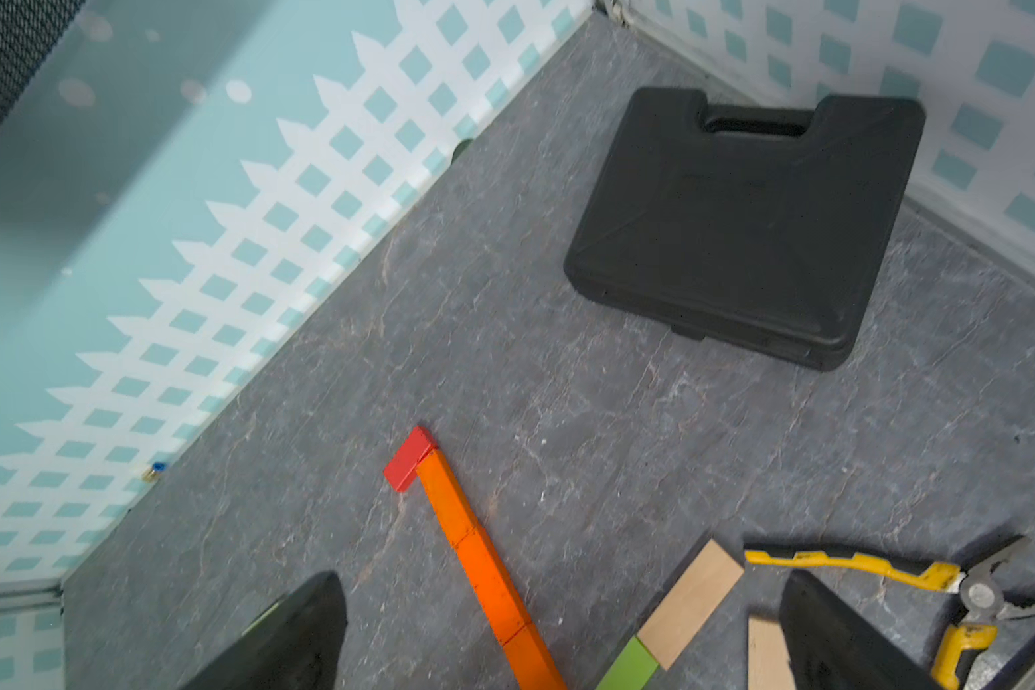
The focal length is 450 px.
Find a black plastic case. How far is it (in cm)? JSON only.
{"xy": [744, 222], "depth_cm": 34.5}
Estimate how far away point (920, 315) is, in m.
0.335
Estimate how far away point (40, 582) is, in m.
0.722
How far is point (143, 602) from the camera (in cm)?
60.9
